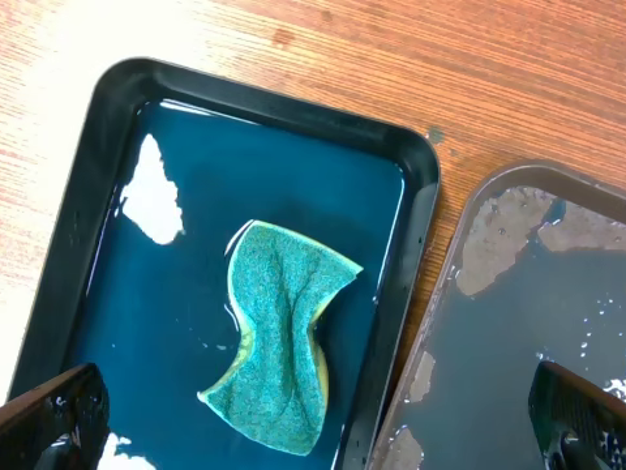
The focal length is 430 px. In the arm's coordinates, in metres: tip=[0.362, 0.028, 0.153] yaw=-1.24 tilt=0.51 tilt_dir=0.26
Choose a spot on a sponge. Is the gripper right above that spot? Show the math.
Sponge: at (281, 332)
Going straight down, the gripper lands at: (309, 311)
Error right in the picture ≈ -0.016 m
Error up in the picture ≈ -0.012 m
Picture right, in the arm's axes = (cos(yaw), sin(yaw)) = (cos(-1.24), sin(-1.24)) = (0.325, -0.946)
Picture up, in the arm's axes = (-sin(yaw), cos(yaw)) = (0.946, 0.325)
Move = error right × picture right + error up × picture up = -0.016 × (0.325, -0.946) + (-0.012) × (0.946, 0.325) = (-0.017, 0.011) m
New position = tip + move = (0.362, 0.028) + (-0.017, 0.011) = (0.345, 0.039) m
Distance to move = √((-0.017)² + 0.011²) = 0.02025 m
Lined up (within 0.02 m)? 0.02025 ≥ 0.02, so no
